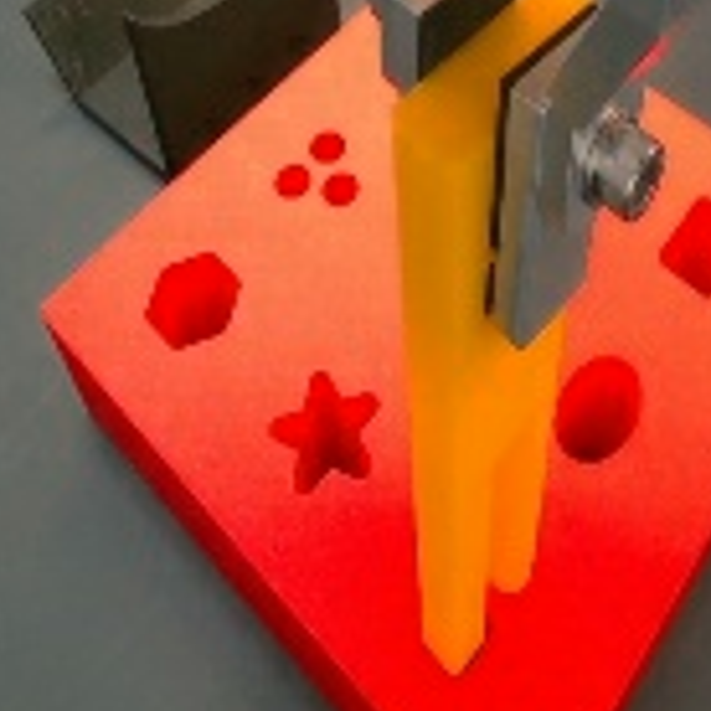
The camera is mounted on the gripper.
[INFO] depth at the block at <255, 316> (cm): 30.3
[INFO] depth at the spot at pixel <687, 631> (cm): 28.2
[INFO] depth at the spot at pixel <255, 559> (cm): 25.9
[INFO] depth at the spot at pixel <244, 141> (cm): 34.6
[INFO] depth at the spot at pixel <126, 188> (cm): 41.3
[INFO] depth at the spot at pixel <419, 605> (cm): 24.6
